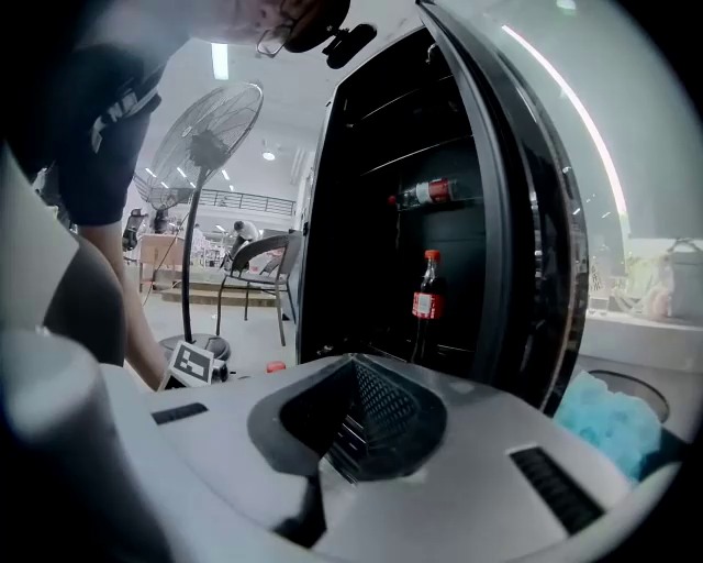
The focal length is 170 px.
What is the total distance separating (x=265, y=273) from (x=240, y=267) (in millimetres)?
500

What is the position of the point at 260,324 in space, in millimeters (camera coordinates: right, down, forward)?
(-845, 450, 1315)

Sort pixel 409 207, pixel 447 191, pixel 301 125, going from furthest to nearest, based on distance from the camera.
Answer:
pixel 301 125, pixel 409 207, pixel 447 191

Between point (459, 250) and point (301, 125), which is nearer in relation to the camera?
point (459, 250)

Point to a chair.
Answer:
(258, 269)

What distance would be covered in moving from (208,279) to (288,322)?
1406 mm

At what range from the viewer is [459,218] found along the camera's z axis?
0.406 metres

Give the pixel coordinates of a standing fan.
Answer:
(207, 132)

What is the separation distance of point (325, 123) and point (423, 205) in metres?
0.361

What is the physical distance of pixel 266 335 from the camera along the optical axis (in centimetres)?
110.3

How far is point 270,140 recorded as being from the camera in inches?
93.37

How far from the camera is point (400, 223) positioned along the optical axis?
528 millimetres

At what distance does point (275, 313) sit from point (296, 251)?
1115mm

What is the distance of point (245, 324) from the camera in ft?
4.018

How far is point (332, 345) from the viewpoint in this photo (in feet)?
1.277

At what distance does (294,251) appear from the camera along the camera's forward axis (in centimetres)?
109.7

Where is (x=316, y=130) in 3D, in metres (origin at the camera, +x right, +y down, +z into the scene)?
(-0.776, -2.838, 2.615)

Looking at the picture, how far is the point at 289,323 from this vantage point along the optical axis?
1.536m

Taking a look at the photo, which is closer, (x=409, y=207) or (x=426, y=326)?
(x=426, y=326)
